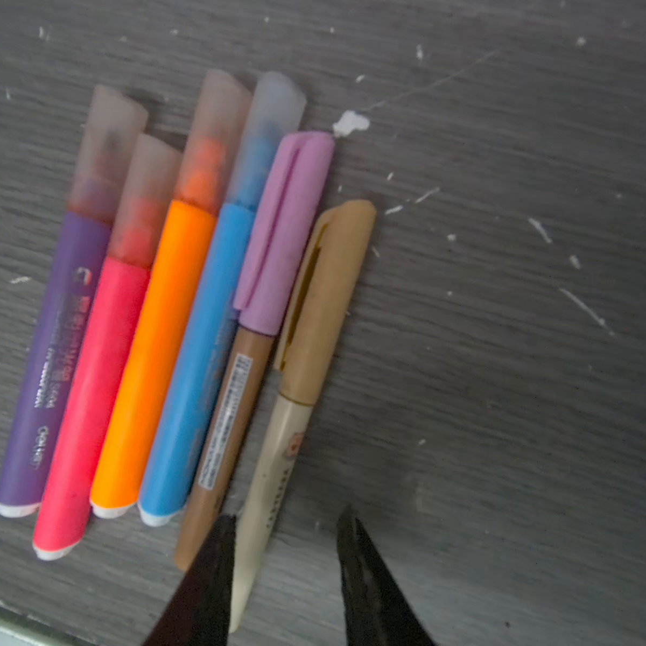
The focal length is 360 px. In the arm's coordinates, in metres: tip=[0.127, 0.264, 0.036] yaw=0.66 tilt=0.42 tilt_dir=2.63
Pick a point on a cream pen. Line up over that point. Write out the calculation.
Cream pen: pixel (270, 481)
Where the gripper would land: (302, 478)
Error right in the picture ≈ -0.008 m
Error up in the picture ≈ 0.004 m
Picture right, in the arm's axes = (cos(yaw), sin(yaw)) = (cos(0.66), sin(0.66)) = (0.790, 0.613)
Picture up, in the arm's axes = (-sin(yaw), cos(yaw)) = (-0.613, 0.790)
Move = error right × picture right + error up × picture up = -0.008 × (0.790, 0.613) + 0.004 × (-0.613, 0.790) = (-0.009, -0.002) m
New position = tip + move = (0.127, 0.264) + (-0.009, -0.002) = (0.118, 0.262) m
Length of the move = √((-0.009)² + (-0.002)²) = 0.009 m
Lined up to begin with (within 0.02 m)? 0.009 < 0.02, so yes
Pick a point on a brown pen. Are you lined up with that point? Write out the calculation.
Brown pen: pixel (225, 425)
Where the gripper would land: (302, 478)
Error right in the picture ≈ -0.022 m
Error up in the picture ≈ 0.020 m
Picture right, in the arm's axes = (cos(yaw), sin(yaw)) = (cos(0.66), sin(0.66)) = (0.790, 0.613)
Picture up, in the arm's axes = (-sin(yaw), cos(yaw)) = (-0.613, 0.790)
Move = error right × picture right + error up × picture up = -0.022 × (0.790, 0.613) + 0.020 × (-0.613, 0.790) = (-0.030, 0.002) m
New position = tip + move = (0.127, 0.264) + (-0.030, 0.002) = (0.097, 0.266) m
Length of the move = √((-0.030)² + 0.002²) = 0.030 m
Lined up (within 0.02 m)? 0.030 ≥ 0.02, so no
